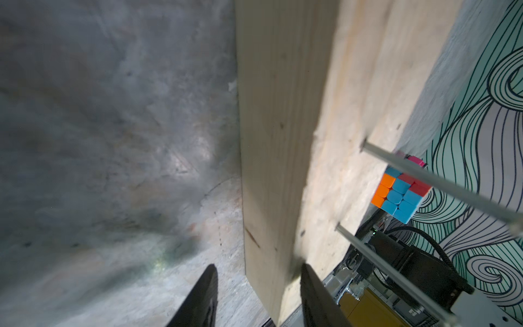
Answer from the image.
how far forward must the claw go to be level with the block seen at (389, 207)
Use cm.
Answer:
16.1
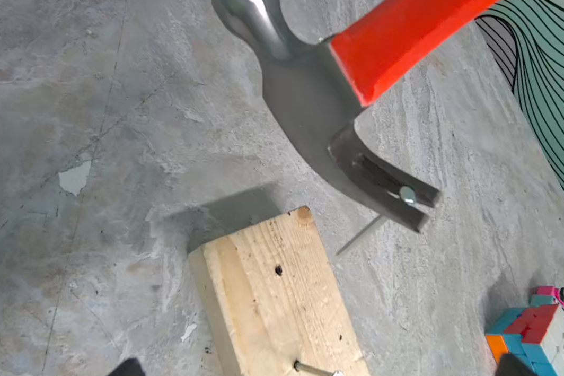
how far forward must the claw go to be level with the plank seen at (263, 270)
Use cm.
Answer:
10.4
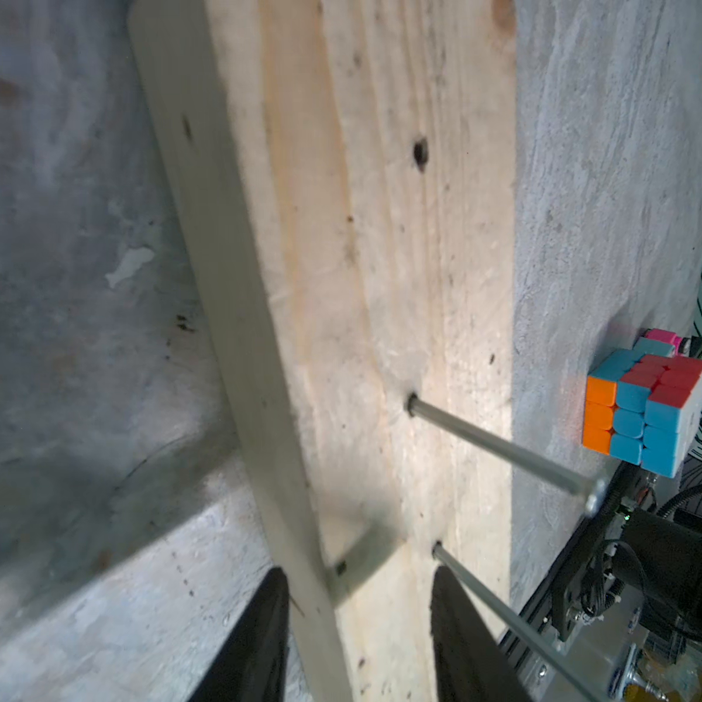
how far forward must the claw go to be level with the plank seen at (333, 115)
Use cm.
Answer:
1.4
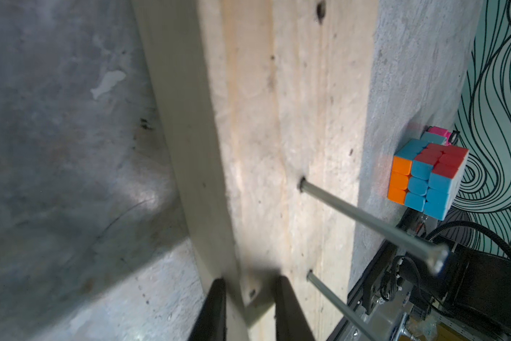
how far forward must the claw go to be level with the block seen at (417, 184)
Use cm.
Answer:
15.0
